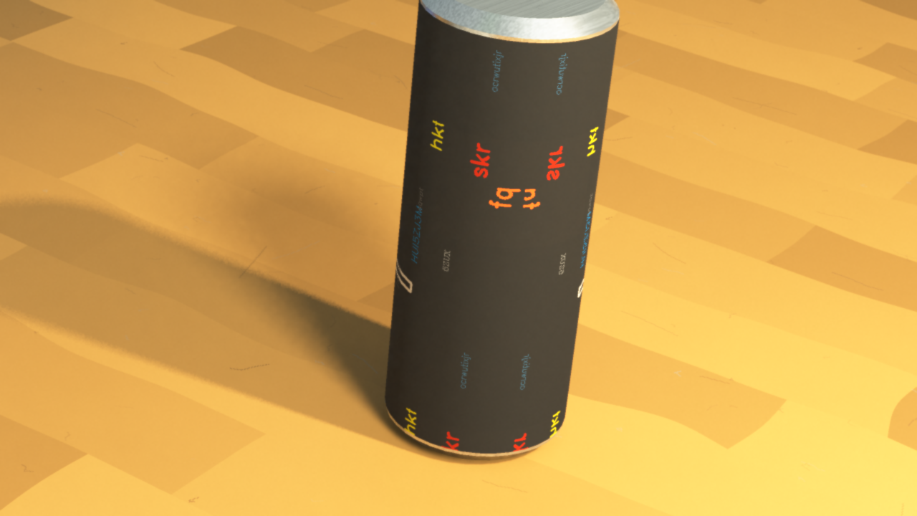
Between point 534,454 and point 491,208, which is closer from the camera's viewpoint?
point 491,208

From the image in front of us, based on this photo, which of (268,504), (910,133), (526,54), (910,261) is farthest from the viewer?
(910,133)

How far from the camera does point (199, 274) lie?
0.644 meters

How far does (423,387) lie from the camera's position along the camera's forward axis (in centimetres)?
55.3

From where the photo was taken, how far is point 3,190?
0.684 metres

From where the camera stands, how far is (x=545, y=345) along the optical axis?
54.7cm

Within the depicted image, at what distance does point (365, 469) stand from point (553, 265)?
7.9 centimetres

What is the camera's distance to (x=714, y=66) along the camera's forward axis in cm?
84.8

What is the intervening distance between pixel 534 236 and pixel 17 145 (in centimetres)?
26.5

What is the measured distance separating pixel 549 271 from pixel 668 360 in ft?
0.333

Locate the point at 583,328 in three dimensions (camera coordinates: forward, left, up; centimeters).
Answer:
(63.6, -4.0, -2.3)

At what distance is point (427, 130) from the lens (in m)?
0.523

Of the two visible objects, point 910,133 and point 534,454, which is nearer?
point 534,454

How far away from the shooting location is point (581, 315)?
64.3cm

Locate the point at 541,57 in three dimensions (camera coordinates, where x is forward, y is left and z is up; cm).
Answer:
(50.2, -2.1, 5.1)

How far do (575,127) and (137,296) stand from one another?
17.9 cm

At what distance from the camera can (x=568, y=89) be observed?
1.671ft
